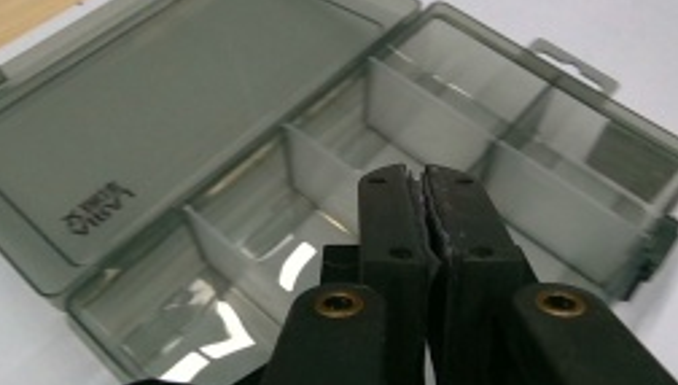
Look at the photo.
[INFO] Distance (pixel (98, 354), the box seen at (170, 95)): 140 millimeters
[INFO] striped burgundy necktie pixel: not in this picture
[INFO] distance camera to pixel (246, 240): 239 millimeters
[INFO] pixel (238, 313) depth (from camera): 223 millimeters
